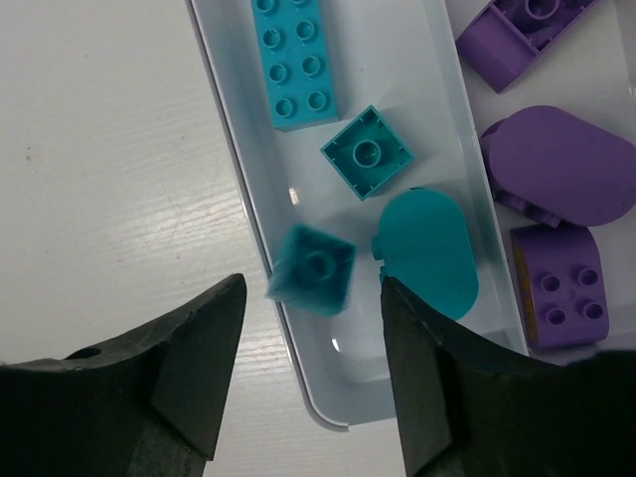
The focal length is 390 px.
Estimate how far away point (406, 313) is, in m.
0.105
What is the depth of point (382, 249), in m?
0.178
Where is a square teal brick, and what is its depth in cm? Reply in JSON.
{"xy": [368, 151], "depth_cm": 18.9}
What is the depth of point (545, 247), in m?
0.181
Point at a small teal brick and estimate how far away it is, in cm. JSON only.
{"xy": [314, 269], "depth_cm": 15.9}
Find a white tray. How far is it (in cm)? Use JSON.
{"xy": [337, 412], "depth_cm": 19.5}
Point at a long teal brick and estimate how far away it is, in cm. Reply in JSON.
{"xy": [294, 60], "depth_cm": 18.2}
